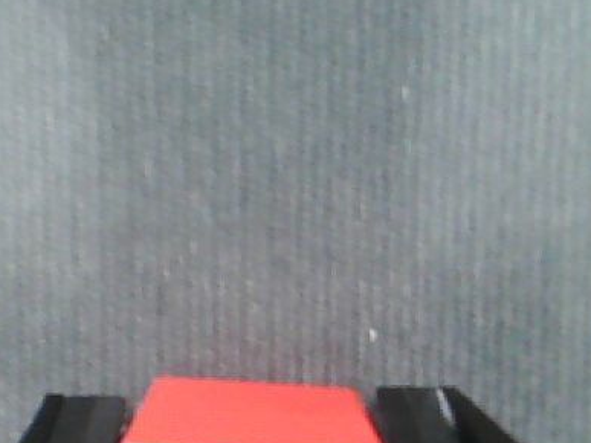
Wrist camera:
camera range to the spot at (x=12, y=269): 12.3 centimetres
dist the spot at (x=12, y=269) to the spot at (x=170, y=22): 4.9 centimetres
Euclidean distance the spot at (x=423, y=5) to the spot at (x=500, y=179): 3.1 centimetres
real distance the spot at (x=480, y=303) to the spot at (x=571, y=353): 1.8 centimetres
